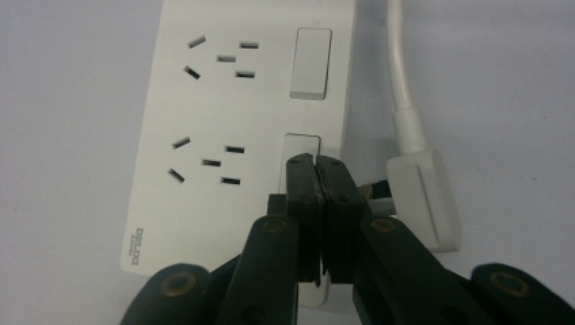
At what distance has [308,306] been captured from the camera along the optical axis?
0.091 meters

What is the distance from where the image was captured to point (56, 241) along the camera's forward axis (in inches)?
5.97

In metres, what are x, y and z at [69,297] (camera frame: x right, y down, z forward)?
(-0.109, 0.068, 0.147)

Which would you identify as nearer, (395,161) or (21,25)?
(395,161)

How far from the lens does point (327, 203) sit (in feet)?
0.242

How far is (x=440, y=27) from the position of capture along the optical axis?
0.448 feet

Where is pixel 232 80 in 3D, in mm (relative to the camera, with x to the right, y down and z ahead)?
(-22, -33, 121)

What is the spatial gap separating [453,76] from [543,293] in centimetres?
10.7

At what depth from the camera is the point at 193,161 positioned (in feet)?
0.393

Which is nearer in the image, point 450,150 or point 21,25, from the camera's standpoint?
point 450,150

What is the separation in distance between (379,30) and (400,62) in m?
0.036

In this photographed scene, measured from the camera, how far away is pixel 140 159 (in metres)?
0.123

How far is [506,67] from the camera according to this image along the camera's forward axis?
0.131m

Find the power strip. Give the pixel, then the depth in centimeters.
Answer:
(224,136), 11.9 centimeters

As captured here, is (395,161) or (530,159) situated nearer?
(395,161)

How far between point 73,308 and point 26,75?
0.131 metres

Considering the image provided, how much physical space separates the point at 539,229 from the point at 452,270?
39mm

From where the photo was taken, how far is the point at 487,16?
13.4cm
